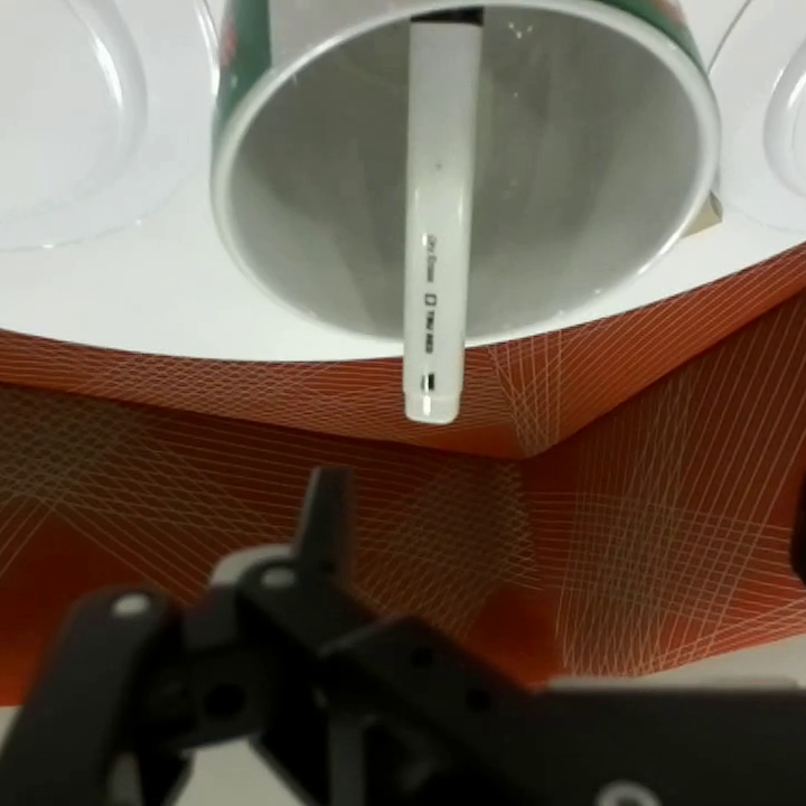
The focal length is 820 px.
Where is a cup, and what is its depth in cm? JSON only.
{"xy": [592, 166], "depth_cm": 24.1}
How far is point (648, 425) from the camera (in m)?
1.158
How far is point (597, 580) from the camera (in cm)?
119.4
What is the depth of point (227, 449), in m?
1.114
